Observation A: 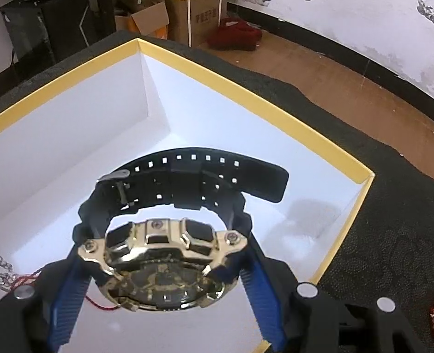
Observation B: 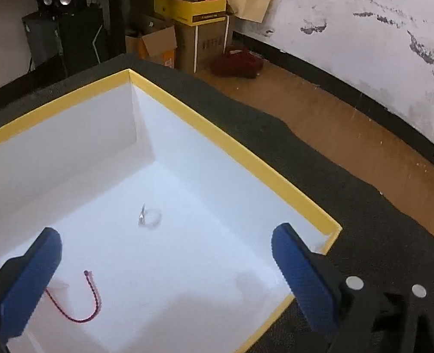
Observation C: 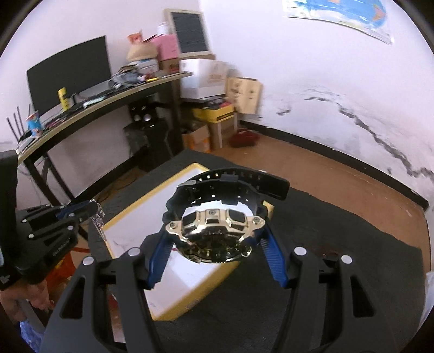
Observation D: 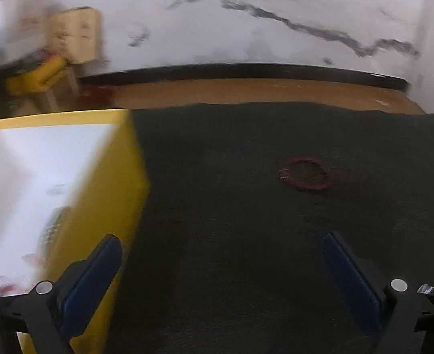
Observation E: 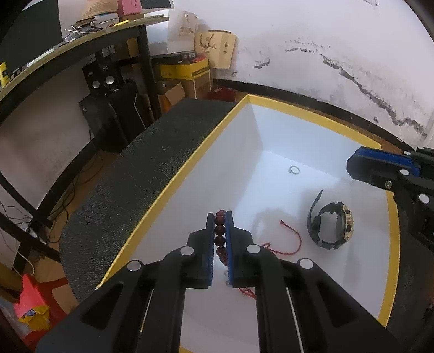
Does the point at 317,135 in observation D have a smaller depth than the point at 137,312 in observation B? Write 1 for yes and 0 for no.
0
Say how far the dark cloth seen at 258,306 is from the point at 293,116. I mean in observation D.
12.1 in.
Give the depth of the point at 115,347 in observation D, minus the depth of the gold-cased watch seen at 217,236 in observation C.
3.0 in.
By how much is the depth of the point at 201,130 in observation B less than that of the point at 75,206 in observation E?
20.7 in.
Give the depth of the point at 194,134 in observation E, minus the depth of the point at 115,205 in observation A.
9.1 in.
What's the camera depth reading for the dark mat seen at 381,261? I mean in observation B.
10.4 in.
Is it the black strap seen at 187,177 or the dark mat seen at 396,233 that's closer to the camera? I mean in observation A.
The black strap.
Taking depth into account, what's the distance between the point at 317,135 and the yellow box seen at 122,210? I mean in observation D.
11.8 in.
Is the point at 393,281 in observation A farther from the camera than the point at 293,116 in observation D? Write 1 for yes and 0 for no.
0
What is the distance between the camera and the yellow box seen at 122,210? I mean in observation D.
8.7 in.
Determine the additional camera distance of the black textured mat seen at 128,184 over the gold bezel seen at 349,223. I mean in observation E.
4.2 in.
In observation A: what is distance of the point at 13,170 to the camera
8.3 in.
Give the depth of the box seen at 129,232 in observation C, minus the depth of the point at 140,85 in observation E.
-17.7 in.
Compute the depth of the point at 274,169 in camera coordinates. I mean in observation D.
12.2 in.
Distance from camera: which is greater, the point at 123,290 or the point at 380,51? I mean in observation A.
The point at 380,51.
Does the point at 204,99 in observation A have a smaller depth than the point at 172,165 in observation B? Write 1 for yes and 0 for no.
1
